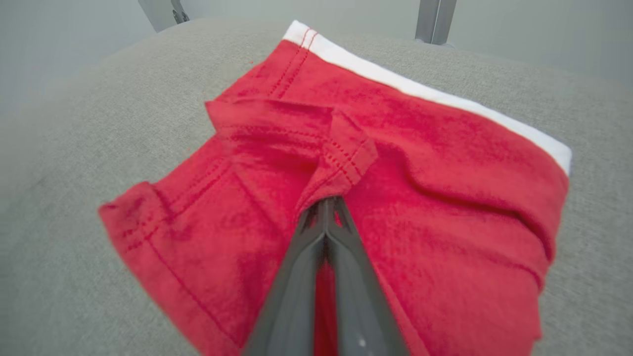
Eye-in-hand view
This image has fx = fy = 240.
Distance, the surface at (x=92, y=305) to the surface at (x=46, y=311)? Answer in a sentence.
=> The real-world distance between the surface at (x=92, y=305) and the surface at (x=46, y=311) is approximately 1.6 in.
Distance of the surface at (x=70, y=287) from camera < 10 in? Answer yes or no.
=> Yes
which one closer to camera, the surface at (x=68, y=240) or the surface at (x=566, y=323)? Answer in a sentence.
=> Measured from the camera, the closer of the surface at (x=68, y=240) and the surface at (x=566, y=323) is the surface at (x=566, y=323).
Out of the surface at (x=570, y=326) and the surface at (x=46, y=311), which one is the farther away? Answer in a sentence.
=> When the surface at (x=570, y=326) and the surface at (x=46, y=311) are compared by camera distance, the farther is the surface at (x=46, y=311).
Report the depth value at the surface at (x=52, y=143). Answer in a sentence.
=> The distance from the camera to the surface at (x=52, y=143) comes out to 10.1 in.
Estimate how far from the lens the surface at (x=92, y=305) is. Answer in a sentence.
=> Looking through the camera, the surface at (x=92, y=305) is about 5.6 in away.
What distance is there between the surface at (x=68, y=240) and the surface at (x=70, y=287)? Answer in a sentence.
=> Measured in 3D, the distance from the surface at (x=68, y=240) to the surface at (x=70, y=287) is 1.6 in.
